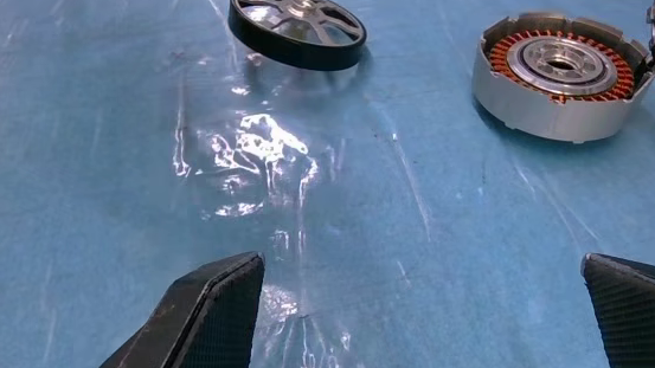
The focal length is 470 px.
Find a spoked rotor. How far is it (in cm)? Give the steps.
Position in the image: (295, 26)
Endpoints: (229, 5), (362, 49)
Size in the image = √((362 − 229)² + (49 − 5)²) = 140 px
Actual size ≈ 7.8 cm
Depth = focal length × actual size / size in the image = 470 × 7.8 / 140 = 26.2 cm
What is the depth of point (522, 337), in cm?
17.8
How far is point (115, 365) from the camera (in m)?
0.06
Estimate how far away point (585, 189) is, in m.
0.23
